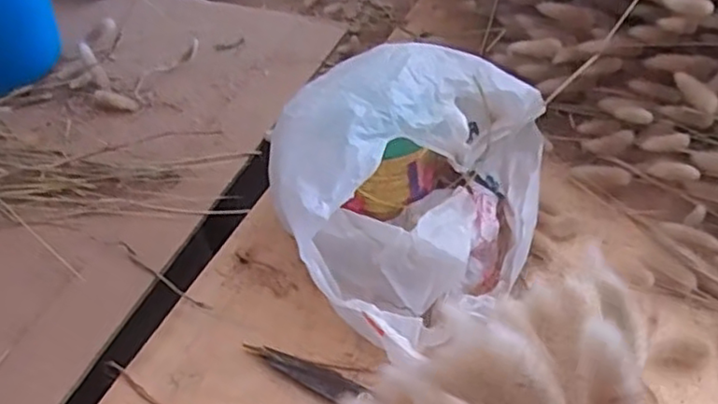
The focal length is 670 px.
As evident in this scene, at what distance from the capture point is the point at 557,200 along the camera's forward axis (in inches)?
23.68

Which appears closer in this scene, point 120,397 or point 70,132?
point 120,397

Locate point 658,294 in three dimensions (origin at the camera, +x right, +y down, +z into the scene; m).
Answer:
(0.229, 0.071, 0.528)

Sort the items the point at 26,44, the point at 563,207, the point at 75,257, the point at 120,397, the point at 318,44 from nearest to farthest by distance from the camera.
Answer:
the point at 120,397, the point at 75,257, the point at 563,207, the point at 26,44, the point at 318,44

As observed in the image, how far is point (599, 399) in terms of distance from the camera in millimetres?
190

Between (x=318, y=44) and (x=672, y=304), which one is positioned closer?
(x=672, y=304)

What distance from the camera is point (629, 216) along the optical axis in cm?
56.4

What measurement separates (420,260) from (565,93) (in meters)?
0.279

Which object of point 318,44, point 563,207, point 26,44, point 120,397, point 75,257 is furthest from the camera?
point 318,44

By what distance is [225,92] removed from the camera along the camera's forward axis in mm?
687

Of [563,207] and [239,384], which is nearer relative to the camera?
[239,384]

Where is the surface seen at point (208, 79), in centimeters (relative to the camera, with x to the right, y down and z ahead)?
(-16.1, -13.1, 70.4)

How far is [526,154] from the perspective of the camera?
0.571 meters

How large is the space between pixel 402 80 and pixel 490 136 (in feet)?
0.366

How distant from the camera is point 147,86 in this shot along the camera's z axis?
2.262 ft

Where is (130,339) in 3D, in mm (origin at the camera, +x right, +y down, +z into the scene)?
(-173, 104, 492)

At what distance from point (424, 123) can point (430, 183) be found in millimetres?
93

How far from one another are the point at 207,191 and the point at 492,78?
0.856 ft

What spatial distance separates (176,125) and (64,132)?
0.113 m

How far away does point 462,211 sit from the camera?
0.529m

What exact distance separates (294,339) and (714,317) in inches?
12.40

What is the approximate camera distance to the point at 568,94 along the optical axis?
66.3 centimetres

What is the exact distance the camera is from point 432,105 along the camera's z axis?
1.633 feet
